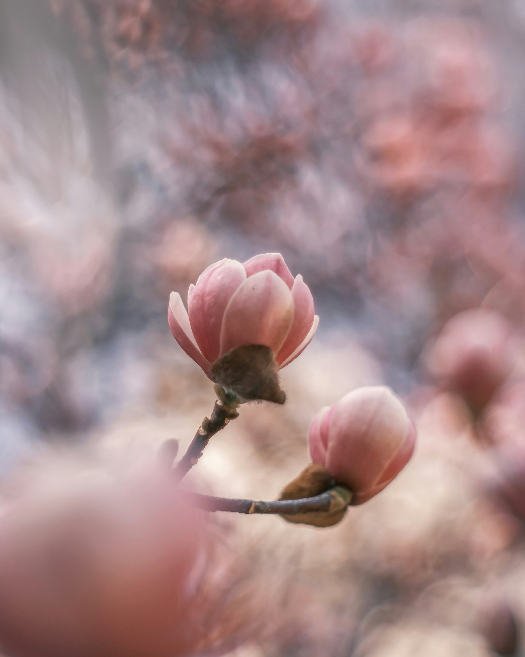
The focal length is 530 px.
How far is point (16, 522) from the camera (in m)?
0.16
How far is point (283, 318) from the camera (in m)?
0.22
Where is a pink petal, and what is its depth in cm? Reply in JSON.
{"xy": [212, 304], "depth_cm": 22.0}
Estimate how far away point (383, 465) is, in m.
0.27
